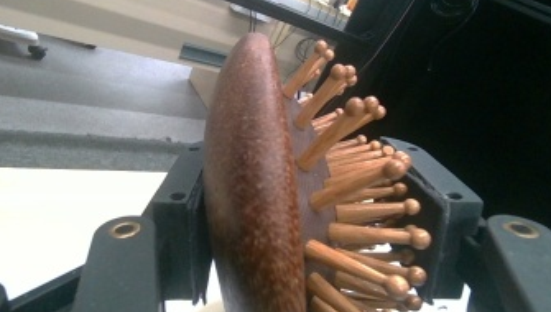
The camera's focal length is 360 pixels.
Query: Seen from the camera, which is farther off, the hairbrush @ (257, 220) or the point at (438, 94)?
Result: The point at (438, 94)
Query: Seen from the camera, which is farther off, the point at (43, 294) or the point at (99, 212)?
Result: The point at (99, 212)
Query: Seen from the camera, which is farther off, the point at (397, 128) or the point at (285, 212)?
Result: The point at (397, 128)
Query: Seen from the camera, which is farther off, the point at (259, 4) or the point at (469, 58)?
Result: The point at (469, 58)
